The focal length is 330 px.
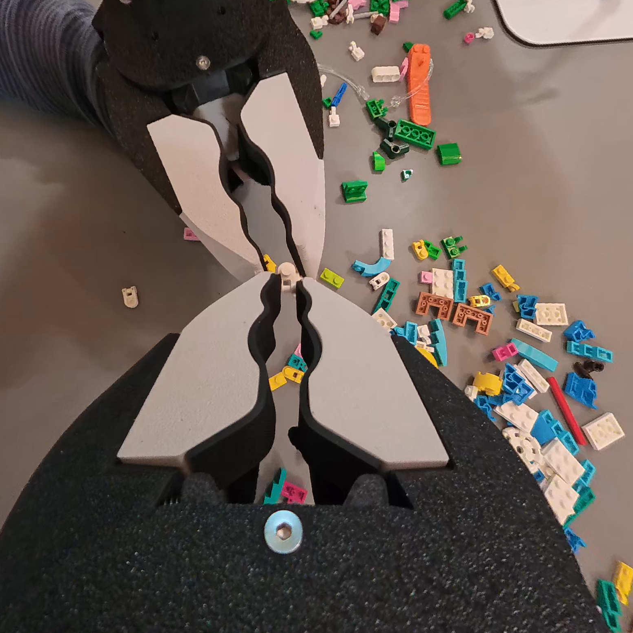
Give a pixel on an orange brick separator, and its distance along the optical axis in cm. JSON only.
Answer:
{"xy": [419, 83], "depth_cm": 27.4}

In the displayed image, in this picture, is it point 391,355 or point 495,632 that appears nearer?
point 495,632

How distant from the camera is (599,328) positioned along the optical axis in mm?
270

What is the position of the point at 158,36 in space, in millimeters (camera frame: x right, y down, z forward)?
(-68, -119, 129)

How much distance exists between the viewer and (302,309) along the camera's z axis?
0.116 m

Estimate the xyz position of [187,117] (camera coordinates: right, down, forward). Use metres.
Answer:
(-0.057, -0.087, 0.136)

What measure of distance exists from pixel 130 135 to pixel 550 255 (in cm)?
29.9

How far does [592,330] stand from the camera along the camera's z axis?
0.268 m

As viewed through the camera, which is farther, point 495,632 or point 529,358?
point 529,358

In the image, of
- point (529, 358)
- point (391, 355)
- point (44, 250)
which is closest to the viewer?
point (391, 355)

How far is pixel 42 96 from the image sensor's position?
0.203m

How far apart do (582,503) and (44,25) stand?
458 millimetres

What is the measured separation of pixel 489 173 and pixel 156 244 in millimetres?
267

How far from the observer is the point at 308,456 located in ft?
0.250

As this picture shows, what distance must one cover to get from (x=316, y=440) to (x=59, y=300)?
221mm

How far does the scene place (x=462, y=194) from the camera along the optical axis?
27.1cm

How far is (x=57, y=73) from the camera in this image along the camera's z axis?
191mm

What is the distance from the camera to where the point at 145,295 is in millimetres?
215
